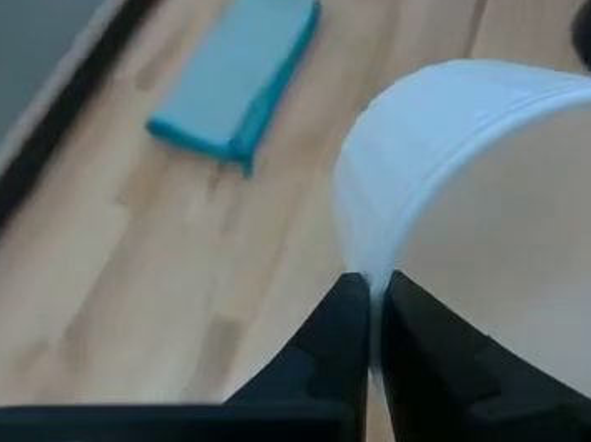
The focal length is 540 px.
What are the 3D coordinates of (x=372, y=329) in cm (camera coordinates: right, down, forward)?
(1.3, 1.9, 9.4)

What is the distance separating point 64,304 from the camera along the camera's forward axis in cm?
43.7

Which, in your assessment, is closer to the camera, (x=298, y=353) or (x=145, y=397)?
(x=298, y=353)

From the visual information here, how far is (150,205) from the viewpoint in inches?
18.53

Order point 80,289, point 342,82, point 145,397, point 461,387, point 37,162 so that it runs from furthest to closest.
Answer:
point 342,82 > point 37,162 > point 80,289 > point 145,397 > point 461,387

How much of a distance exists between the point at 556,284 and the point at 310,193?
1.090 feet

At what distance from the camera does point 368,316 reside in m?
0.089

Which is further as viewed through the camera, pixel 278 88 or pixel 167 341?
pixel 278 88

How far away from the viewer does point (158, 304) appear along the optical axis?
1.434 ft

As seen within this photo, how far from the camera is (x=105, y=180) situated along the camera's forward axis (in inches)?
18.90

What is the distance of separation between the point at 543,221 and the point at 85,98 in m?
0.466

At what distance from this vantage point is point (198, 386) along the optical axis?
41.3 centimetres

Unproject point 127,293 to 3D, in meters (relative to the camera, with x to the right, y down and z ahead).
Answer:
(-0.134, 0.058, 0.441)

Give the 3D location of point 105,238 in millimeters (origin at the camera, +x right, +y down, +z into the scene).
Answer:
(-158, 14, 459)

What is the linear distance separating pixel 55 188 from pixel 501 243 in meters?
0.422

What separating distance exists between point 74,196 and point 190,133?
114 millimetres

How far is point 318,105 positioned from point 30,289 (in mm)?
295

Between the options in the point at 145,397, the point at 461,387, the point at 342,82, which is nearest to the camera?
the point at 461,387

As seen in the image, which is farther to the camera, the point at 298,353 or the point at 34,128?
the point at 34,128

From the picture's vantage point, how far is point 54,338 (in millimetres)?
426

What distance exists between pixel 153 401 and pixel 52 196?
0.651ft

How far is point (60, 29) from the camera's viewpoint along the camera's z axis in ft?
5.263

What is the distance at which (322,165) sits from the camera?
0.486 meters
